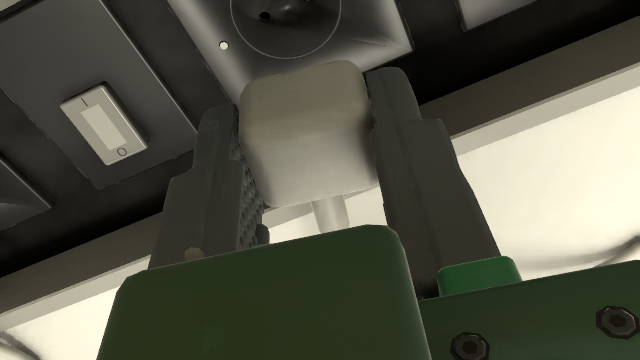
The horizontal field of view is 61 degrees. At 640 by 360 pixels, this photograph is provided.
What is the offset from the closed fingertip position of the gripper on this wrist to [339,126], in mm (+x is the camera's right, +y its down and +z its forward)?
(7, 2, -23)

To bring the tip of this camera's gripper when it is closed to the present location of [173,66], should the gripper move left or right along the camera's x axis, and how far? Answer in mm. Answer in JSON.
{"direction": "left", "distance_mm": 61}

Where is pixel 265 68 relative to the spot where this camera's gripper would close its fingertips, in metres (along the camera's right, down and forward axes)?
(-0.021, -0.032, 0.074)

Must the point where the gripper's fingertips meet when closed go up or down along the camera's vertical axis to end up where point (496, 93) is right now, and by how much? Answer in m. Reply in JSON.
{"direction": "up", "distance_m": 0.019}

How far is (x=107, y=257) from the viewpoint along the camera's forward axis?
250 millimetres

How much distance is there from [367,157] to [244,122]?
0.109 ft

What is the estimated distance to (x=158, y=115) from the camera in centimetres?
24.3

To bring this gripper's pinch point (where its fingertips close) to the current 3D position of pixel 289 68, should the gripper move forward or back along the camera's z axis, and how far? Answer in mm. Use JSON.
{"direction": "forward", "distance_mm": 74}

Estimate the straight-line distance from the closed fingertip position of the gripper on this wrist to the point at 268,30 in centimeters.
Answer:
8.0

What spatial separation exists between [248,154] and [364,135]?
0.030 meters

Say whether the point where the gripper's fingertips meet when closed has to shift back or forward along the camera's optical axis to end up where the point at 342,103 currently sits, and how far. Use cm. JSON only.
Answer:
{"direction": "back", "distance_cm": 2.3}

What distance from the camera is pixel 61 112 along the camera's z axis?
0.238 meters

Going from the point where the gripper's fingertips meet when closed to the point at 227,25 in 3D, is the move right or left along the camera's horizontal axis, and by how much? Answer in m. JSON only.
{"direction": "left", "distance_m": 0.035}

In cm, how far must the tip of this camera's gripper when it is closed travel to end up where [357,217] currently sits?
8.5

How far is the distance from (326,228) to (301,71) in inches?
1.84

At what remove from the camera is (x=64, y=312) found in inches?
10.17

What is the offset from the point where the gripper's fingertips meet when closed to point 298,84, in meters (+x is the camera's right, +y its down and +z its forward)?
(-0.003, -0.010, -0.012)

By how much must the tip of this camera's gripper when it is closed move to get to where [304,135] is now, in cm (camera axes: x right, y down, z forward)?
(-0.1, 0.4, -2.2)

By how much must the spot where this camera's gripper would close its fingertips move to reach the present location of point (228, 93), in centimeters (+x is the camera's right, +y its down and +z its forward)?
(-3.8, -2.3, 8.0)

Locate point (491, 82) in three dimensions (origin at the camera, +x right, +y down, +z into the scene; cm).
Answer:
(7.1, -4.0, 22.3)
